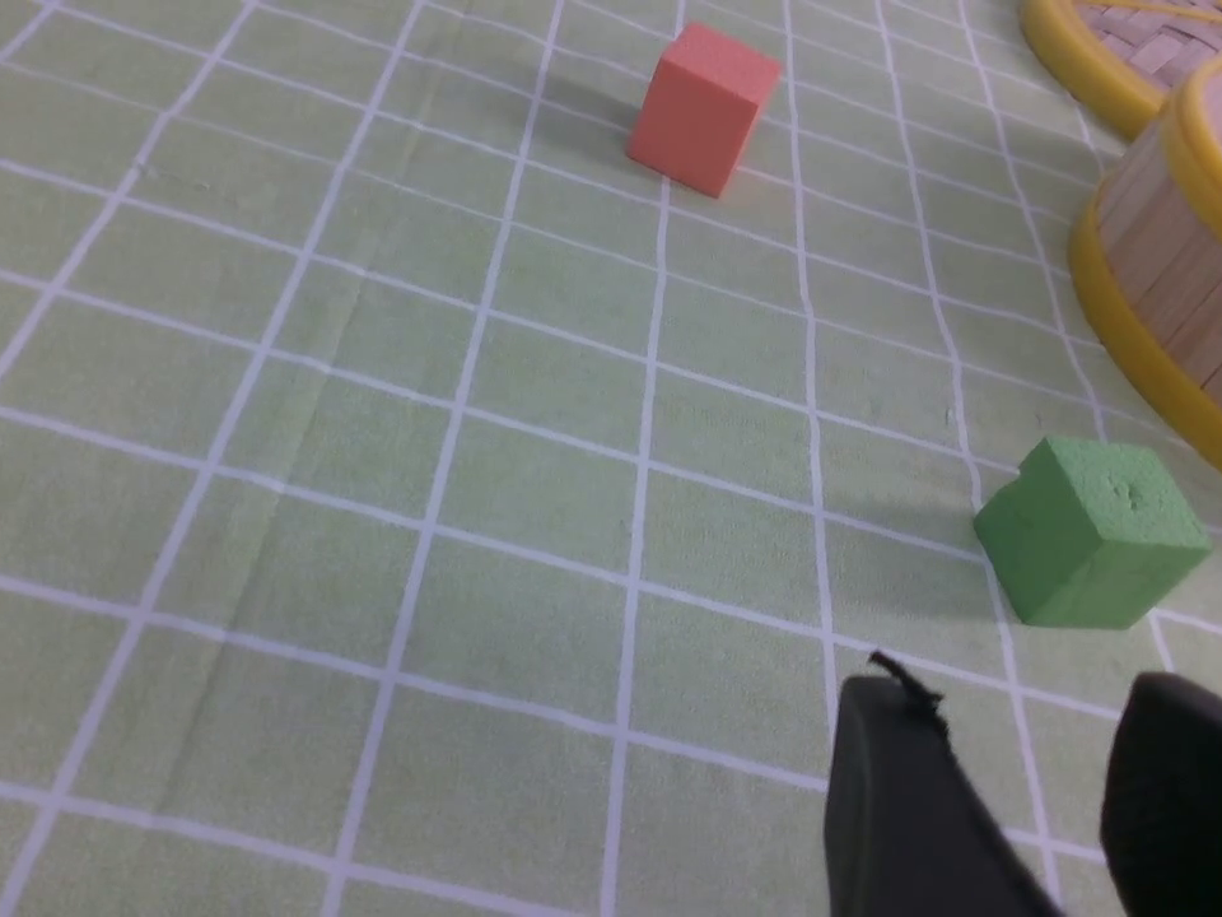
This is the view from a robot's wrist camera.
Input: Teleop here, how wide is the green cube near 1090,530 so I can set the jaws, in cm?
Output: around 5.1cm
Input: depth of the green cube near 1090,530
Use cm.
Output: around 27.0cm
